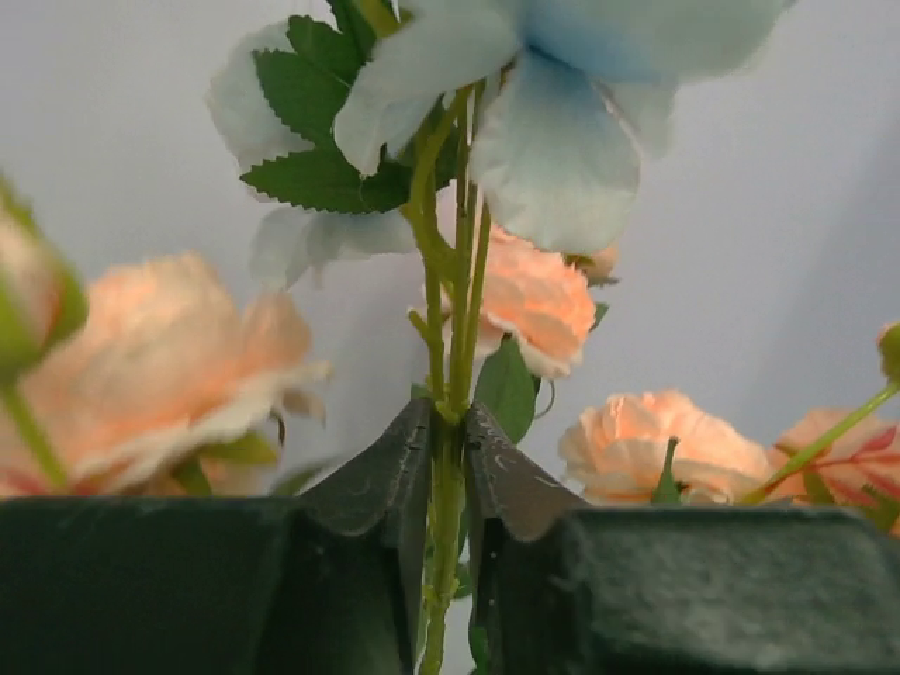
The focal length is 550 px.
### Left/right offset of the green stem at column 805, row 456 with respect to the end effector, in mm? Return JSON. Positive means left.
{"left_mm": -103}

### How far is the green stem at column 805, row 456 from me, looking through this camera, in mm? Return JSON.
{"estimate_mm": 155}

